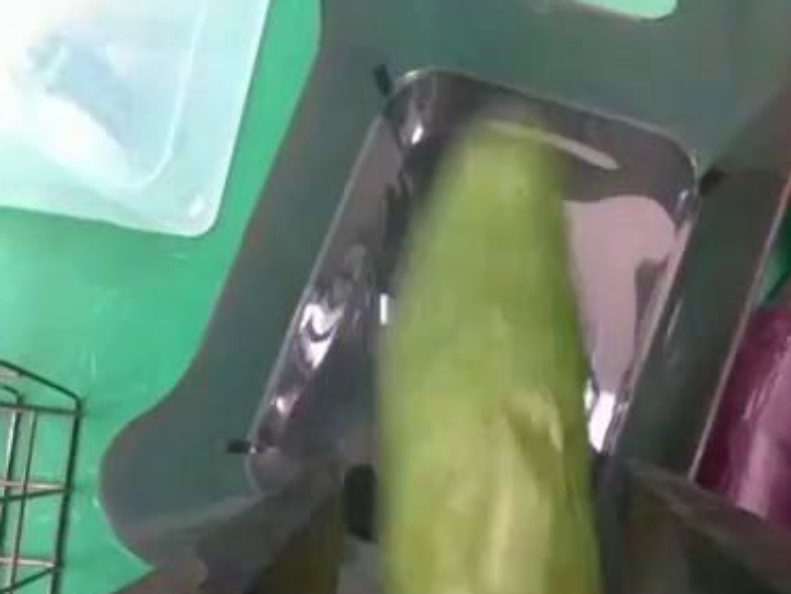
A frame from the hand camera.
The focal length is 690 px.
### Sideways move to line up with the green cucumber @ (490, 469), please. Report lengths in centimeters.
0.5 centimeters to the right

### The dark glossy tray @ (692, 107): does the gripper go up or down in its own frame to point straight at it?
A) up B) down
A

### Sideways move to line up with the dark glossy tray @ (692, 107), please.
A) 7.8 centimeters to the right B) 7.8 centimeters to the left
A

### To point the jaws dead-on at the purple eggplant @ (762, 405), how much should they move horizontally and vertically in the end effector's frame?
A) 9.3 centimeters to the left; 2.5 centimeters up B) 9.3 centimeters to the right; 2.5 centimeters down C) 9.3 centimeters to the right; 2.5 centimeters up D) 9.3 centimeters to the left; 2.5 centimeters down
B

